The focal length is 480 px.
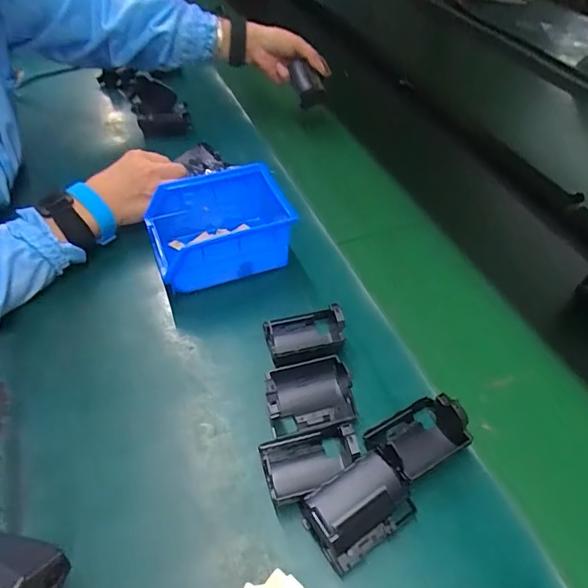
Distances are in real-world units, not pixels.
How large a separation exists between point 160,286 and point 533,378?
1.245ft

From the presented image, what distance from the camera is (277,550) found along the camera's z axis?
13.16 inches

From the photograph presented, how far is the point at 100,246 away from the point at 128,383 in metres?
0.19

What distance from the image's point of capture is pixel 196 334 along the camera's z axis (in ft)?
1.54

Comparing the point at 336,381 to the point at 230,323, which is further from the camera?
the point at 230,323

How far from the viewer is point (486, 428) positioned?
0.41 metres

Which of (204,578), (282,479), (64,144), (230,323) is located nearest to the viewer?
(204,578)

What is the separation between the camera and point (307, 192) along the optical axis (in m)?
0.84

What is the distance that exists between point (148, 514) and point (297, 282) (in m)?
0.26

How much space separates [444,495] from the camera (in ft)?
1.19

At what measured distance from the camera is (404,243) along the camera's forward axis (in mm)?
588

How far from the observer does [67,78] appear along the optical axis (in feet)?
2.66

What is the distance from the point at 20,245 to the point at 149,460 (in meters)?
0.25

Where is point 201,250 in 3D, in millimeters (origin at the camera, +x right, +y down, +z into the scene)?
(-86, -40, 451)

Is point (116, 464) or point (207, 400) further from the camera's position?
point (207, 400)

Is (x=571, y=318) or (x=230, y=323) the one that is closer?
(x=230, y=323)

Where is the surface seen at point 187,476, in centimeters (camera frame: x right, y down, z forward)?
(-8.2, 14.1, 37.3)

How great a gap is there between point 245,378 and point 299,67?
1.566 ft

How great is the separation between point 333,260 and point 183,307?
6.37 inches

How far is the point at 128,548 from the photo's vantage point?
1.097ft

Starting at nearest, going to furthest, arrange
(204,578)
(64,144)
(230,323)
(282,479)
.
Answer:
1. (204,578)
2. (282,479)
3. (230,323)
4. (64,144)

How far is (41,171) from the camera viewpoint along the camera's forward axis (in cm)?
97.2

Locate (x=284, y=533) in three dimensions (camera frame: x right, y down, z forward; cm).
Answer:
(-0.7, 17.0, 34.2)
